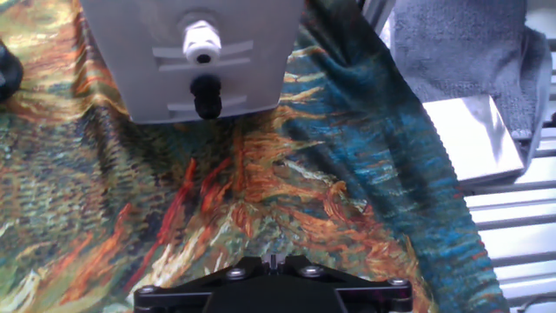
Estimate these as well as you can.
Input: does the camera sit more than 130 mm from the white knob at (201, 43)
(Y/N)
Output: Y
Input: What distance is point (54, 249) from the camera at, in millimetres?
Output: 371
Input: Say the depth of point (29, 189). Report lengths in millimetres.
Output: 391
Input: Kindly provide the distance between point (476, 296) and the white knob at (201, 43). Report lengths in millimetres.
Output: 355
